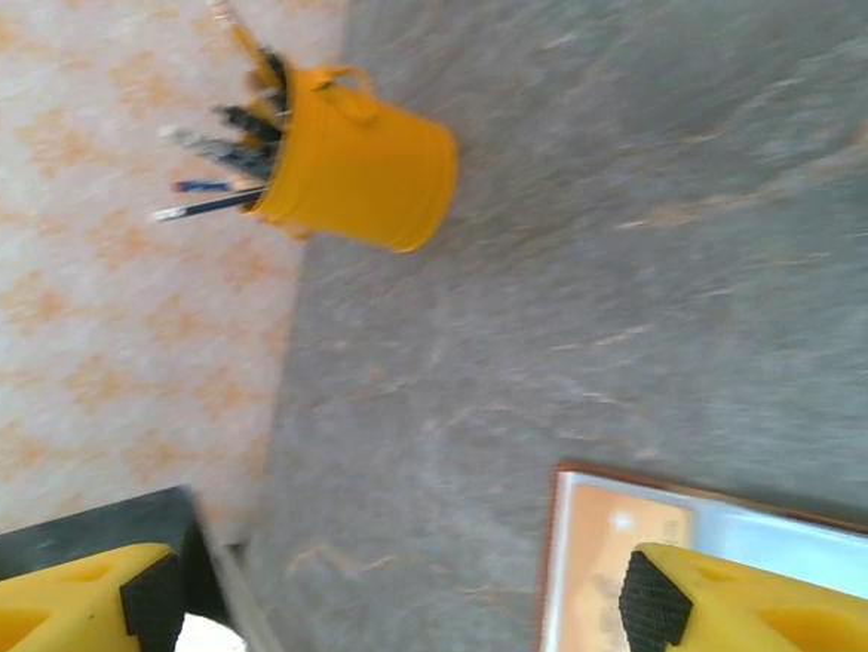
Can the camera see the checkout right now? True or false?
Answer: False.
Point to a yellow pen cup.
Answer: (358, 156)
